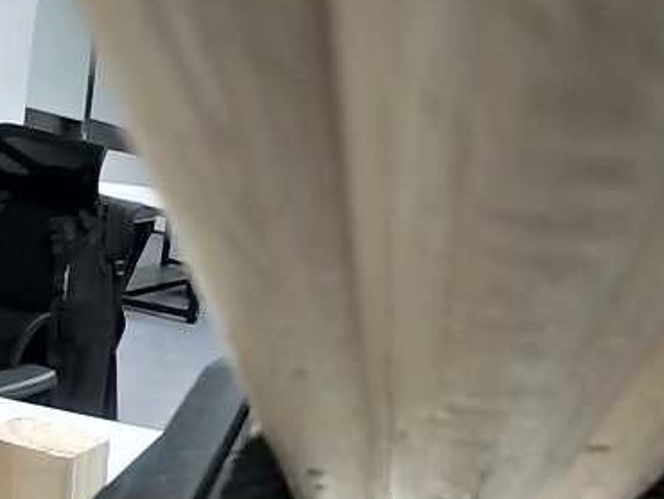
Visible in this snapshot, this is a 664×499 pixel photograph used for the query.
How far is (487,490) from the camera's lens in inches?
2.46

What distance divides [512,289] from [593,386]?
0.02 metres

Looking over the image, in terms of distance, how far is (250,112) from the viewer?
0.04 meters

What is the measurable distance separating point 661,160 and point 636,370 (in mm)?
23

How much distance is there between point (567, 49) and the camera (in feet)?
0.12

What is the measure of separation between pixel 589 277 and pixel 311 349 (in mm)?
28

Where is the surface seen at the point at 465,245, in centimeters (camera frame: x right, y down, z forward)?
(1.1, 0.0, 4.4)

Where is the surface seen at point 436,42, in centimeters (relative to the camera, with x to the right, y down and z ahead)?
(0.7, -1.4, 3.8)

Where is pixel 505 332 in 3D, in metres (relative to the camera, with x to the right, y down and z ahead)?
(0.016, 0.008, 0.048)

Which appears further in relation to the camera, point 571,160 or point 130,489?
point 130,489

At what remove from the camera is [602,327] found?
0.05 m

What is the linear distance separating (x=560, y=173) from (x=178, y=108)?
2.9 cm

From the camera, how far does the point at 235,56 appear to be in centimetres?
4.2

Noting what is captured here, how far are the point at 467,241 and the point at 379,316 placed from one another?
0.039 feet

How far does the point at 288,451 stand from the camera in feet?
0.22

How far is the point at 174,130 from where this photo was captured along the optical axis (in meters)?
0.05

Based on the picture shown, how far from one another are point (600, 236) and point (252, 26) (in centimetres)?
3.0

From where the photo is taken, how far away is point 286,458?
68mm

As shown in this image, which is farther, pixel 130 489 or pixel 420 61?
pixel 130 489

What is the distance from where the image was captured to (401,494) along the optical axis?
6.6 cm
